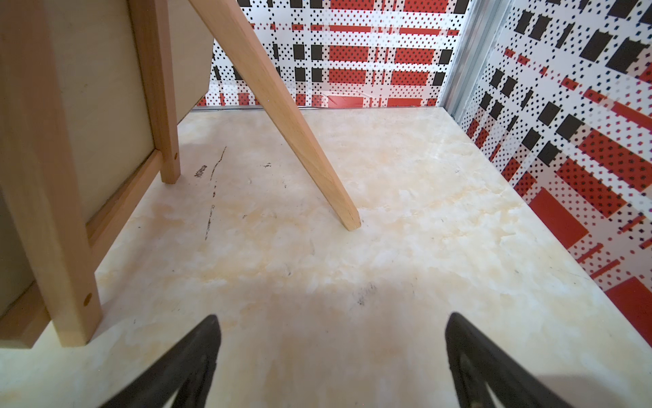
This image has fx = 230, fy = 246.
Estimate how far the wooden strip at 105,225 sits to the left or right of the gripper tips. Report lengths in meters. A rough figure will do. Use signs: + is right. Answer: -0.15
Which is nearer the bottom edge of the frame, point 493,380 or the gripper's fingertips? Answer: point 493,380
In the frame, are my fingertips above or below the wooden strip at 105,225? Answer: below
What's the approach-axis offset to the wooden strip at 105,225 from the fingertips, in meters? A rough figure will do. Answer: 0.07
